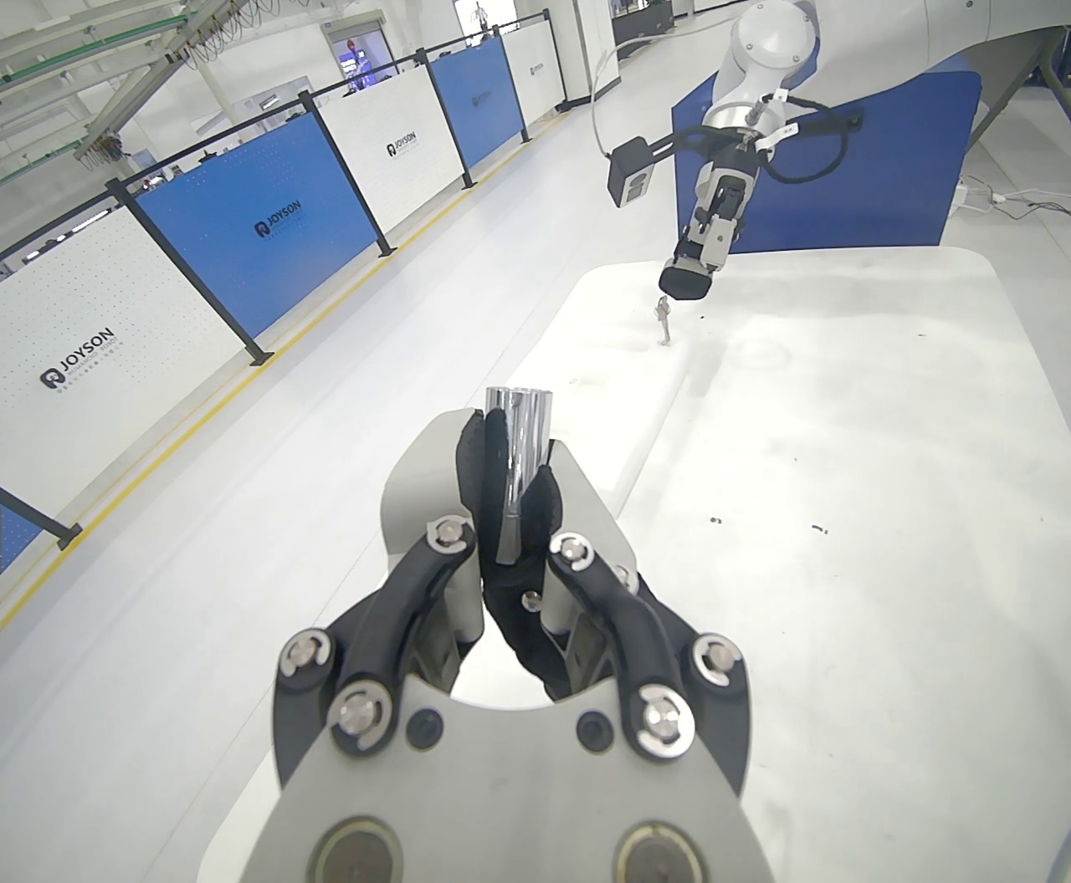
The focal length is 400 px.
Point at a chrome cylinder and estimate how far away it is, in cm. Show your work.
Pixel: (525, 409)
Edge pixels: (518, 388), (518, 556)
Span in pixels = 556 - 388 = 168 px
Physical span ≈ 5.0 cm
Depth = focal length · physical span / span in pixels = 400 · 5.0 / 168 = 11.9 cm
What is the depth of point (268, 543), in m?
1.472
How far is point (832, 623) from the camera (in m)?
0.284
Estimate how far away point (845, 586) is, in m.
0.296
